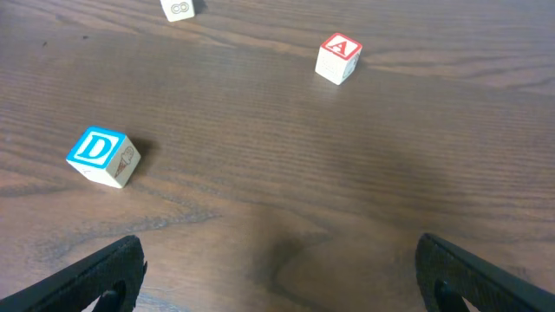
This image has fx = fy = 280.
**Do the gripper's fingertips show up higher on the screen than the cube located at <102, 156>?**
no

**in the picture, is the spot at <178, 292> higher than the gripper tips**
no

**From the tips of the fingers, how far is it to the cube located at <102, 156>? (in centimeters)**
15.4 cm

